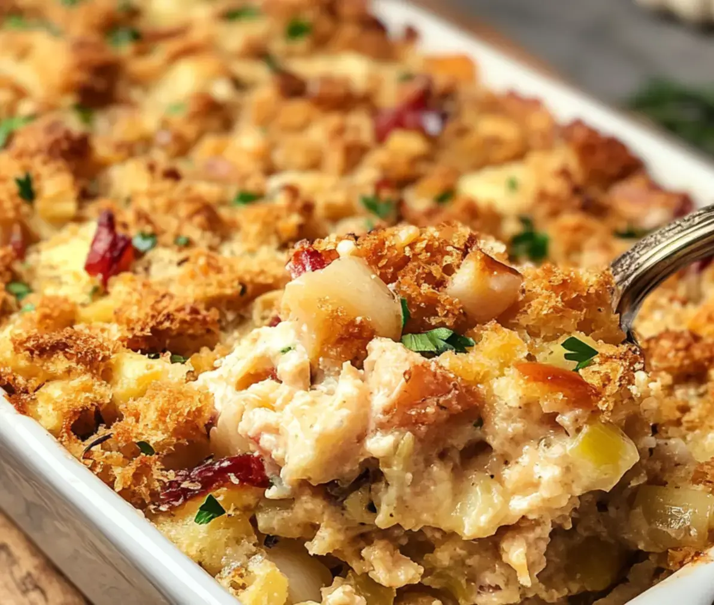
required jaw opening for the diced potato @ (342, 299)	2.0 cm.
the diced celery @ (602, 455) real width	1.1 cm.
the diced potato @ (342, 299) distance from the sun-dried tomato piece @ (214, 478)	3.9 cm.
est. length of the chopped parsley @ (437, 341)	1.3 cm.
